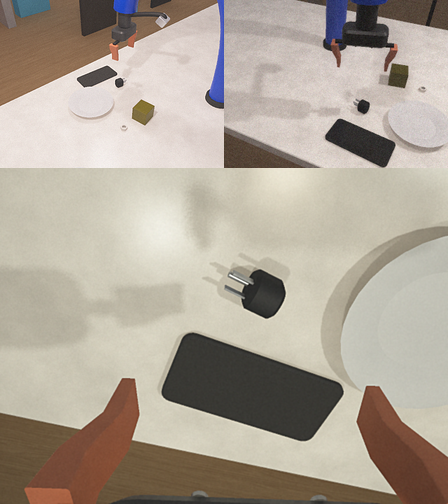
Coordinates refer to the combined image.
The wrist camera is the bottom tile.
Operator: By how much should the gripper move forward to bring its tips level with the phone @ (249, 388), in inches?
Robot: 5 inches
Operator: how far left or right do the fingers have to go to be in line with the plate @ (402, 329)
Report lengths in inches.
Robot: right by 5 inches
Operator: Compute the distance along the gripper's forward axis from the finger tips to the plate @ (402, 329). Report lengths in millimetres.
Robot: 139 millimetres
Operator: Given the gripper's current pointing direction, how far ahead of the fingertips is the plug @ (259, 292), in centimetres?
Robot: 11 centimetres
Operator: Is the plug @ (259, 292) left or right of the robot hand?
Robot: right
